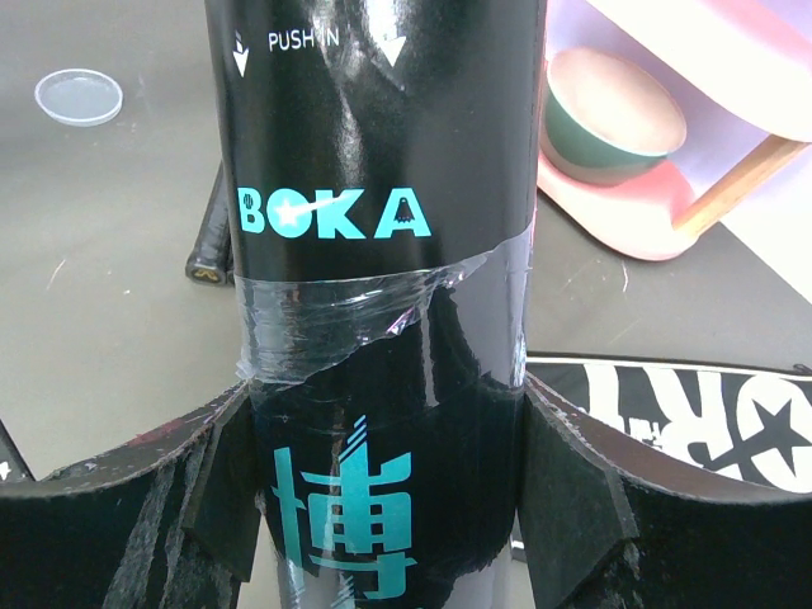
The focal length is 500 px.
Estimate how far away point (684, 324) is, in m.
0.504
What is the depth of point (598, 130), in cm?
45.2
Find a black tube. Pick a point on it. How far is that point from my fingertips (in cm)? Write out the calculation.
Where the fingertips would meet: at (393, 376), depth ≈ 14.9 cm
Black tube: at (381, 127), depth ≈ 7.5 cm
Ahead = object depth - fingertip depth = 7.5 - 14.9 = -7.4 cm
Right of the fingertips ≈ 0.0 cm
Down from the fingertips ≈ -4.8 cm
Distance = √(ahead² + right² + down²) = √((-7.4)² + 0.0² + (-4.8)²) = 8.8 cm
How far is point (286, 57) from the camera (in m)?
0.073
